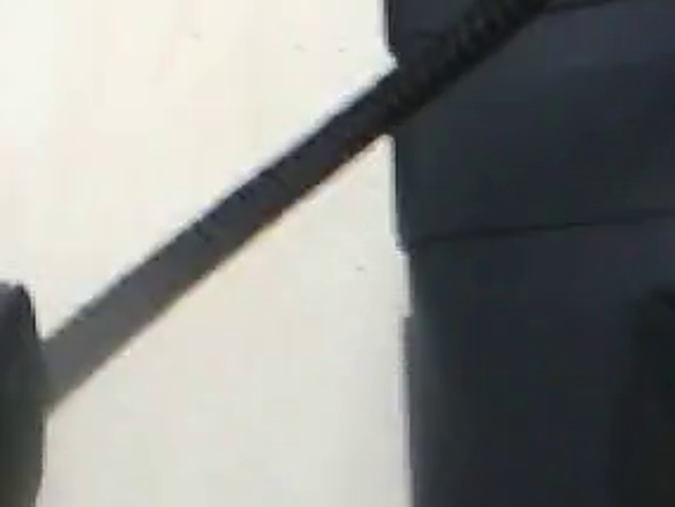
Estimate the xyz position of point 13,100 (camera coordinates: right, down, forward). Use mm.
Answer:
(-104, -49, 369)

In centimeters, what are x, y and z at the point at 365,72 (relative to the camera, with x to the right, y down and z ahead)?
(0.7, -4.7, 30.2)

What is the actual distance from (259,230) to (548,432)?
0.423 ft

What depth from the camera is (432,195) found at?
0.686 feet

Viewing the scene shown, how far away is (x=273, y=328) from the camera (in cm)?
30.4

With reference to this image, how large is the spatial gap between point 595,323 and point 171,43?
0.613 ft

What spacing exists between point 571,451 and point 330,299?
0.12 metres

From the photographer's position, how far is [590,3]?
201 millimetres

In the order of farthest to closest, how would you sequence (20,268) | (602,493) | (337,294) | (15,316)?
(20,268)
(337,294)
(602,493)
(15,316)

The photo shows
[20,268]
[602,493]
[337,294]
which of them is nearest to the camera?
[602,493]

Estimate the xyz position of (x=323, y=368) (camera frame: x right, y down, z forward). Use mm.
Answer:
(-4, 28, 295)

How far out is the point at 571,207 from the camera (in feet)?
0.64

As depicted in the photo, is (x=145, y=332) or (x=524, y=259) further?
(x=145, y=332)

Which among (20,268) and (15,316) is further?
(20,268)

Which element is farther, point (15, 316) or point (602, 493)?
point (602, 493)

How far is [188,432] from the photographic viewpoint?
1.028ft

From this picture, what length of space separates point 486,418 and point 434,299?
0.02 metres

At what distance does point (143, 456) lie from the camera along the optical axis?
0.32 m

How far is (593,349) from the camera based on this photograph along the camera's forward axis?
19.1 centimetres

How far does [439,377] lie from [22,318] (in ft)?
0.34

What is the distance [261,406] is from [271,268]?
3.5cm

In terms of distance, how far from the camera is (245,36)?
324mm

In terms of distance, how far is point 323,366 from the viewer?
295mm
